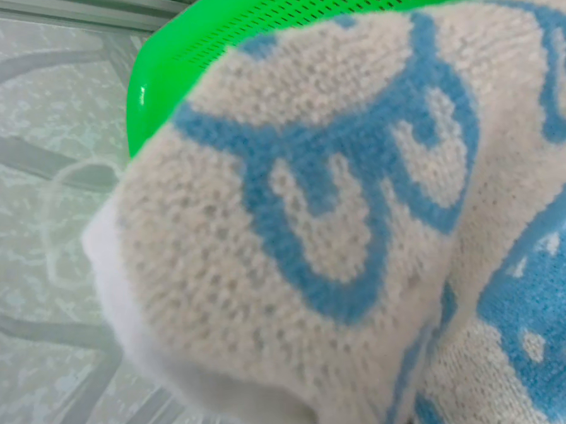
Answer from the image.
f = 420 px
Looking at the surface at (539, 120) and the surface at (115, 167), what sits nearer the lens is the surface at (539, 120).
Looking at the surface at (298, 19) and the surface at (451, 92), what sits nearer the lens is the surface at (451, 92).
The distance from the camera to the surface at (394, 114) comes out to 63 mm.
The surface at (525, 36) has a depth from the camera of 67 mm.
